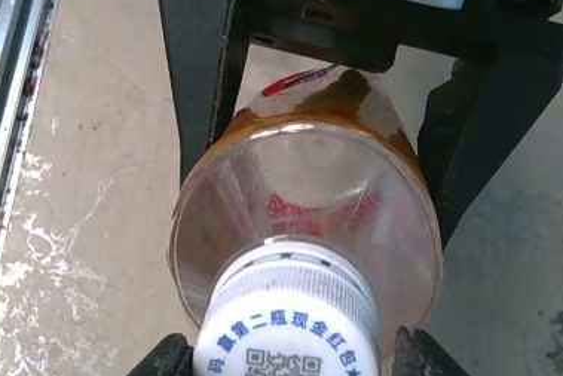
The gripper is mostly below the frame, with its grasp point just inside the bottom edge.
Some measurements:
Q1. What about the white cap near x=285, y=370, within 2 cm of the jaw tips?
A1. Yes

